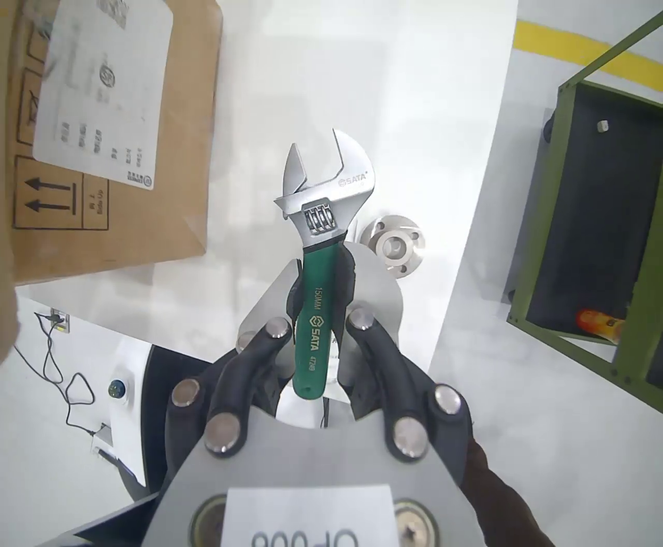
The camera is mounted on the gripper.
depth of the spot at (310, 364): 12.8 centimetres.
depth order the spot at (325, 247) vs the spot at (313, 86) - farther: The spot at (313, 86).
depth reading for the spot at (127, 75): 14.3 centimetres.
